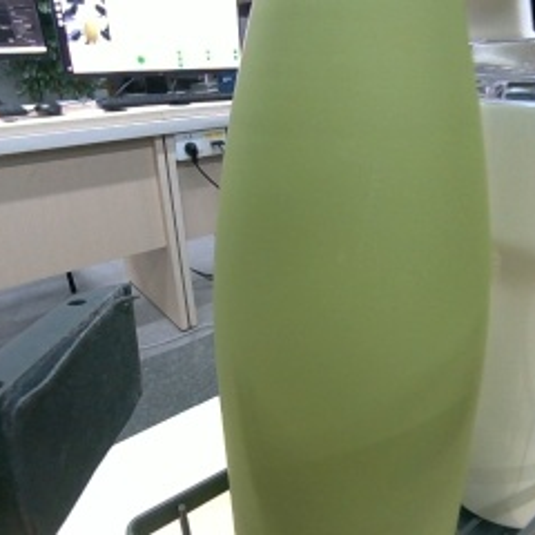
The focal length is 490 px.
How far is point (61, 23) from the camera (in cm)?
150.5
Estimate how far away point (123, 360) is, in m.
0.09
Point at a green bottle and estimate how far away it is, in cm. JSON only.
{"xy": [351, 299], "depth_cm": 8.7}
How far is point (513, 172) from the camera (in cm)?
15.2
